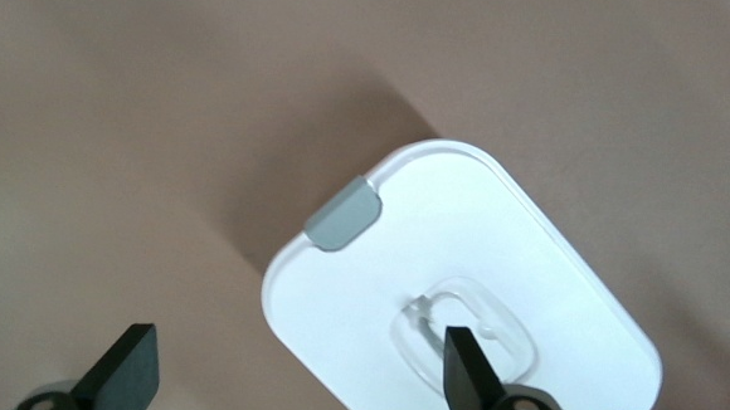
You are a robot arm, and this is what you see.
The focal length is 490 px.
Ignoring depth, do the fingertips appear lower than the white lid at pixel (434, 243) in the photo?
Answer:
Yes
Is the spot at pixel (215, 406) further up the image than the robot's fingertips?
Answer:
No
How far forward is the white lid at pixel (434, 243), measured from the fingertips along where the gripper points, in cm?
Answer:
About 23.1 cm
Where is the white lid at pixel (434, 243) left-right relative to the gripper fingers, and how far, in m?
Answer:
Right by 0.094 m
